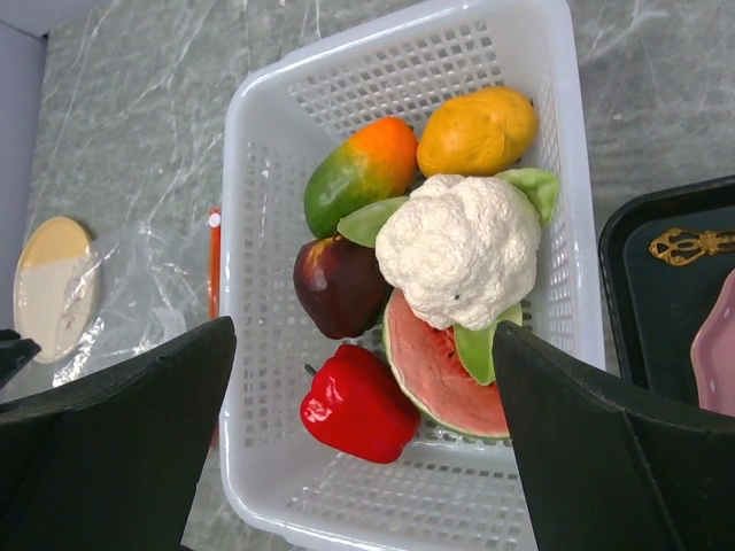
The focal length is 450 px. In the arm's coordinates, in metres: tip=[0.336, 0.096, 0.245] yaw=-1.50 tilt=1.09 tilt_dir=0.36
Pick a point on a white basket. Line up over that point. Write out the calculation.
White basket: pixel (453, 493)
Where the gripper would land: (514, 333)
Offset right in the picture ≈ -0.037 m
Offset up in the picture ≈ -0.112 m
Picture right, in the arm's axes = (cos(yaw), sin(yaw)) = (cos(-1.50), sin(-1.50)) = (0.071, -0.997)
Picture up, in the arm's axes = (-sin(yaw), cos(yaw)) = (0.997, 0.071)
Move = offset right * picture right + offset up * picture up = -0.037 * (0.071, -0.997) + (-0.112) * (0.997, 0.071) = (-0.114, 0.029) m
Goal = tip + move = (0.336, 0.096) + (-0.114, 0.029) = (0.222, 0.125) m
Length of the move = sqrt((-0.114)^2 + 0.029^2) = 0.118 m
Lined up to begin with (within 0.02 m)? 0.118 >= 0.02, so no
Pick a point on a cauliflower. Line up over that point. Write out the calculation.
Cauliflower: pixel (457, 247)
Where the gripper would land: (514, 333)
Offset right in the picture ≈ -0.013 m
Offset up in the picture ≈ 0.052 m
Picture right, in the arm's axes = (cos(yaw), sin(yaw)) = (cos(-1.50), sin(-1.50)) = (0.071, -0.997)
Picture up, in the arm's axes = (-sin(yaw), cos(yaw)) = (0.997, 0.071)
Move = offset right * picture right + offset up * picture up = -0.013 * (0.071, -0.997) + 0.052 * (0.997, 0.071) = (0.051, 0.017) m
Goal = tip + move = (0.336, 0.096) + (0.051, 0.017) = (0.387, 0.113) m
Length of the move = sqrt(0.051^2 + 0.017^2) = 0.054 m
Lined up to begin with (within 0.02 m)? 0.054 >= 0.02, so no
